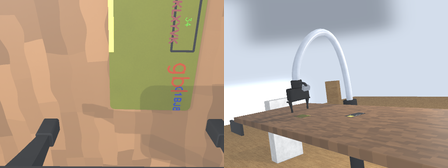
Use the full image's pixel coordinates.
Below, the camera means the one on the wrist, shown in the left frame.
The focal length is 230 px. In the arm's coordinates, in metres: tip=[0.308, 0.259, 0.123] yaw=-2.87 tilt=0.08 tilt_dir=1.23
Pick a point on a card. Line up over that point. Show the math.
Card: pixel (154, 52)
Going straight down, the gripper lands at: (131, 102)
Offset right in the picture ≈ 0.013 m
Offset up in the picture ≈ 0.035 m
Picture right, in the arm's axes = (cos(yaw), sin(yaw)) = (cos(-2.87), sin(-2.87)) = (-0.963, -0.268)
Picture up, in the arm's axes = (-sin(yaw), cos(yaw)) = (0.268, -0.963)
Move = offset right × picture right + offset up × picture up = 0.013 × (-0.963, -0.268) + 0.035 × (0.268, -0.963) = (-0.003, -0.037) m
New position = tip + move = (0.308, 0.259) + (-0.003, -0.037) = (0.305, 0.222) m
Distance to move = √((-0.003)² + (-0.037)²) = 0.037 m
Lined up before moving (within 0.02 m)? 0.037 ≥ 0.02, so no
